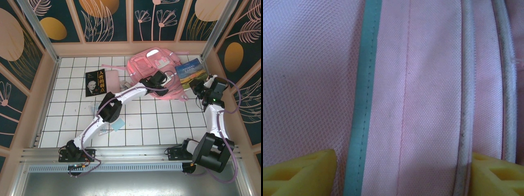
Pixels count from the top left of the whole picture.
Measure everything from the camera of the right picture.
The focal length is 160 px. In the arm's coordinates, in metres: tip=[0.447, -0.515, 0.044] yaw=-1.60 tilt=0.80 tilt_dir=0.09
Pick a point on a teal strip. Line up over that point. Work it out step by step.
Teal strip: pixel (363, 102)
Where the gripper would land: (395, 157)
Offset right in the image ≈ -0.015 m
Offset up in the image ≈ 0.029 m
Image right, in the arm's axes = (cos(yaw), sin(yaw)) = (cos(-1.60), sin(-1.60)) = (-0.029, -1.000)
Image up, in the arm's axes = (-sin(yaw), cos(yaw)) = (1.000, -0.029)
Move = offset right × image right + offset up × image up = -0.015 × (-0.029, -1.000) + 0.029 × (1.000, -0.029) = (0.029, 0.014) m
Goal = tip + move = (0.447, -0.515) + (0.029, 0.014) = (0.476, -0.501) m
Distance to move = √(0.029² + 0.014²) = 0.032 m
Lined up before moving (within 0.02 m)? 0.032 ≥ 0.02, so no
